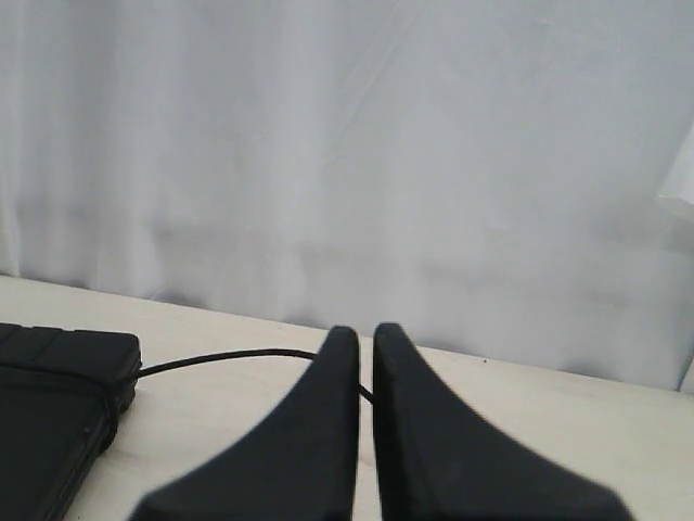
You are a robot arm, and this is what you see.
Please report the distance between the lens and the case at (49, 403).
0.413 metres.
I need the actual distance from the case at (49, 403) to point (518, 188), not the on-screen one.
0.562 metres.
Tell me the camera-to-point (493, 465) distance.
0.065 metres.
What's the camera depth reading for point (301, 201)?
0.723 metres.
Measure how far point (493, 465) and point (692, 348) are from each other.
0.795 metres.
